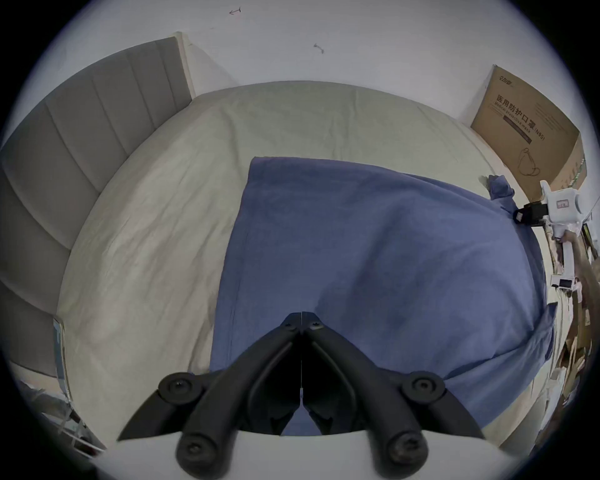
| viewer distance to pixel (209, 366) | 0.11 meters |
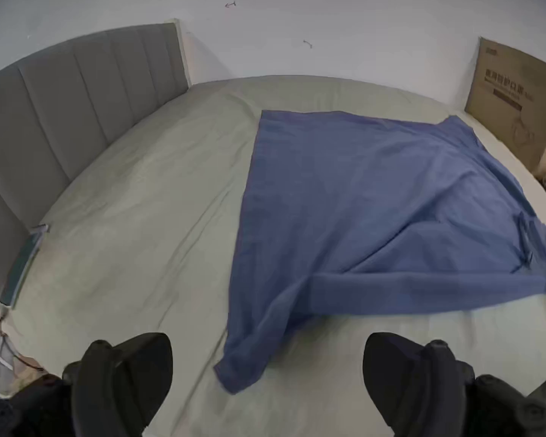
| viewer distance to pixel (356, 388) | 0.11 meters |
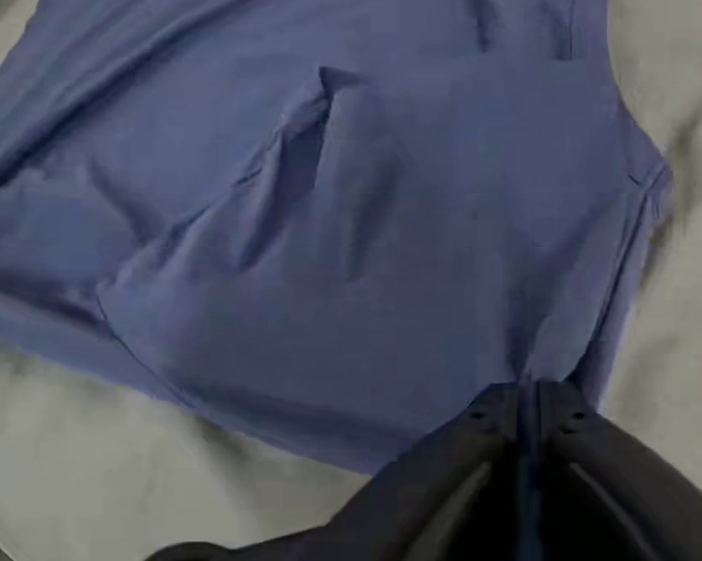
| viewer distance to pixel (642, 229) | 0.15 meters |
